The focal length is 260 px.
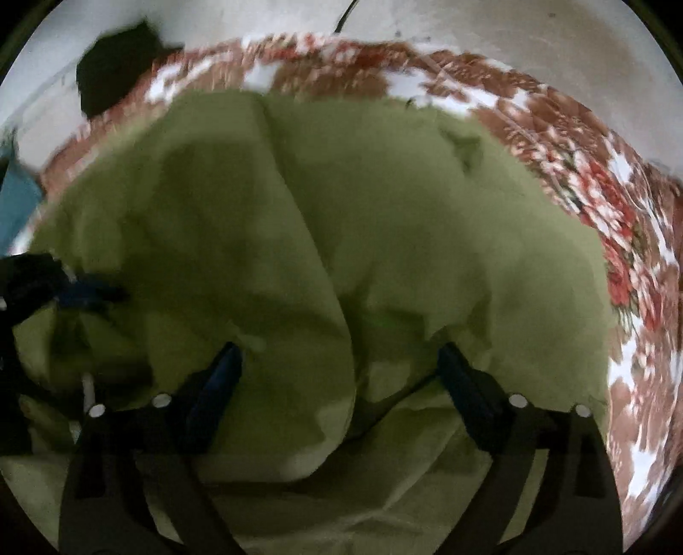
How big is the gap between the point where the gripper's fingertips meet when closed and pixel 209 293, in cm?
7.8

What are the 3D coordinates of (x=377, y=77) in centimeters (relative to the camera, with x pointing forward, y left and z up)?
(34.5, -6.2, 33.8)

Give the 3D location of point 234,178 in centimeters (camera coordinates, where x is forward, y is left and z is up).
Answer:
(13.0, 5.9, 5.5)

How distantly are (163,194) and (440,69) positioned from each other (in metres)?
0.486

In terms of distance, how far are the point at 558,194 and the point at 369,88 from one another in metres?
0.322

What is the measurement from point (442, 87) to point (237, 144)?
386 millimetres

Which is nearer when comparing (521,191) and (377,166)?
(377,166)

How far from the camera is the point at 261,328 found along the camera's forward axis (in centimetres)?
12.2

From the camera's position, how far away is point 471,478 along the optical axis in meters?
0.098

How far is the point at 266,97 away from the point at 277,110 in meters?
0.027

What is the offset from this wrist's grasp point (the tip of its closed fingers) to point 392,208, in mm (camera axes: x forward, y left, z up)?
(6, -26, 74)

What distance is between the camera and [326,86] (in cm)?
33.4

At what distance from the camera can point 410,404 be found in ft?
0.394

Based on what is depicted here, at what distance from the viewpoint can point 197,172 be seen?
13.3 centimetres

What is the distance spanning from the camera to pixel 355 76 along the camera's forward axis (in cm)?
34.5

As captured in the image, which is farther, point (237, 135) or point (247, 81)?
point (247, 81)

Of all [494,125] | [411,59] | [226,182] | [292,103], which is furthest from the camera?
[411,59]

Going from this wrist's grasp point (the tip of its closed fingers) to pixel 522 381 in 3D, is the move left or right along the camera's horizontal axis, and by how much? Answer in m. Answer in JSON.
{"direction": "right", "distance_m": 0.110}

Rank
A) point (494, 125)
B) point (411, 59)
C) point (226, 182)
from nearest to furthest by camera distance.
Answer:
point (226, 182) → point (494, 125) → point (411, 59)

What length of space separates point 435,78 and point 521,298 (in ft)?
1.370

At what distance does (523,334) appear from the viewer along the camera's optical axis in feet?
0.444

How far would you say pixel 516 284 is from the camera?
0.480ft

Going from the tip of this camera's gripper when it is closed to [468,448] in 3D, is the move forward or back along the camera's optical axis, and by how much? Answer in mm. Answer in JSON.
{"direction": "back", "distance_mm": 21}

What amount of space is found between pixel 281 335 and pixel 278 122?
135mm

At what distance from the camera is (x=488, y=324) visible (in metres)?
0.136

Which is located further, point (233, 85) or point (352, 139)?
point (233, 85)

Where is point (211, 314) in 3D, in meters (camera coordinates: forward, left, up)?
(0.130, 0.071, -0.020)
